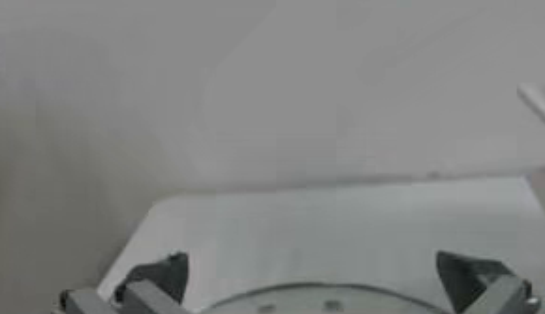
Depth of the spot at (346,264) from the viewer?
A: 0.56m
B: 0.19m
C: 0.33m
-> A
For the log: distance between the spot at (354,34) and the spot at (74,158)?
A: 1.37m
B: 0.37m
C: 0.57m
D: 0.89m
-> B
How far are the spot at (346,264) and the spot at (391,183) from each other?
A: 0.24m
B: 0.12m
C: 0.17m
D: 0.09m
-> C
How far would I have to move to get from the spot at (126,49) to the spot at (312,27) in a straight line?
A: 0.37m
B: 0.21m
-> B
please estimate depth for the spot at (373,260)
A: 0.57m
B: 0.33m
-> A
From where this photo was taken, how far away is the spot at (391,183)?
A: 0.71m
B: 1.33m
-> A
